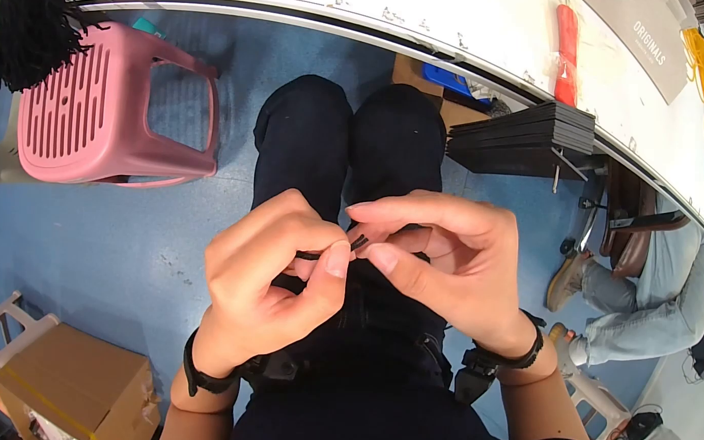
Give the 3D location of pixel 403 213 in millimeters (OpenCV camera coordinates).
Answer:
(24, -3, 147)

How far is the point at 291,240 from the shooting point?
0.130 meters

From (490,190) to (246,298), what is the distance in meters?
0.945

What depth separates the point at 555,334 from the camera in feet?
2.626

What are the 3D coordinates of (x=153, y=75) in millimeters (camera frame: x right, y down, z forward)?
(-588, -418, 715)

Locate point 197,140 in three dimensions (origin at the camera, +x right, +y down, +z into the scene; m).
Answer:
(-0.431, -0.216, 0.777)

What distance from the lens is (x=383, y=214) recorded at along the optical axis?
0.484 feet

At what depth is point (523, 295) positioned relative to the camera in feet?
3.456

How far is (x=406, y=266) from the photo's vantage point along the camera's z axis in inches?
5.86

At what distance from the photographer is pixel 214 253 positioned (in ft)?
0.452

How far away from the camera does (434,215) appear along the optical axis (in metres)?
0.148

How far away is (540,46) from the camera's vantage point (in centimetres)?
12.1

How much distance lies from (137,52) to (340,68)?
57.1 centimetres

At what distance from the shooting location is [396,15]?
4.42 inches

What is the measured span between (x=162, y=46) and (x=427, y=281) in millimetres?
623

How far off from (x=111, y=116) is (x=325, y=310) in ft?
1.471
